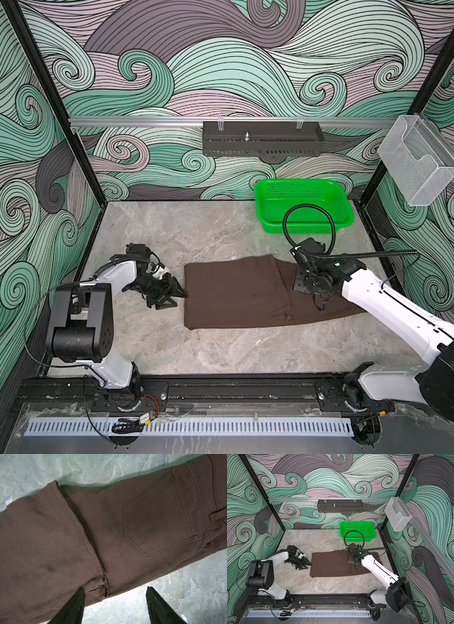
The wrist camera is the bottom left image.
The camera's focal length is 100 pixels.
Q1. Find the gripper displacement, left-right and up-down in the camera view, that aligns it with the leg hem near (x=78, y=530). I need it in mm.
A1. Left 73 millimeters, then up 12 millimeters

Q2. Would a 260 millimeters advance of the TCP along its approach vector fall short of the leg hem near (x=78, y=530)? Answer yes or no.
A2. No

Q3. lateral/vertical alignment correction for the back pocket near (x=159, y=517)
I need it in mm.
A3. Right 85 millimeters, then up 39 millimeters

